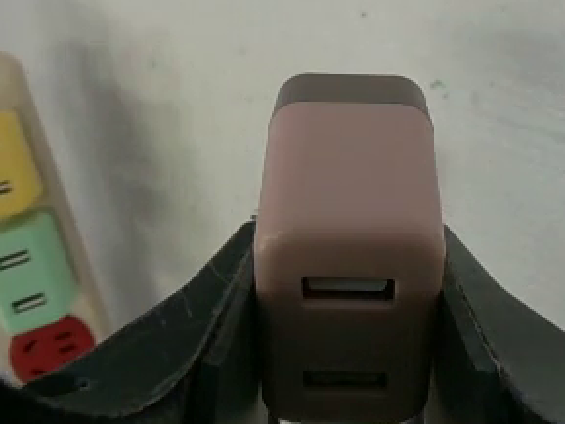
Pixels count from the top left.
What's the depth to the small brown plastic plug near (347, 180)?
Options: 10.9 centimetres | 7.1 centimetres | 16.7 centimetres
10.9 centimetres
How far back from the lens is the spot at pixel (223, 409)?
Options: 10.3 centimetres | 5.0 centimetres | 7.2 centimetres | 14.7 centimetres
7.2 centimetres
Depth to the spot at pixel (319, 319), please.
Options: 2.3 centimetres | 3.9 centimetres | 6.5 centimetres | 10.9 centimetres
10.9 centimetres
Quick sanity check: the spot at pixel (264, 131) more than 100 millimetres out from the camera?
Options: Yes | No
Yes
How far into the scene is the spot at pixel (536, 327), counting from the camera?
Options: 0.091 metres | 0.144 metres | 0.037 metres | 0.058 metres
0.091 metres
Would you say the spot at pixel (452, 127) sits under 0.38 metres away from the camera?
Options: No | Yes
Yes
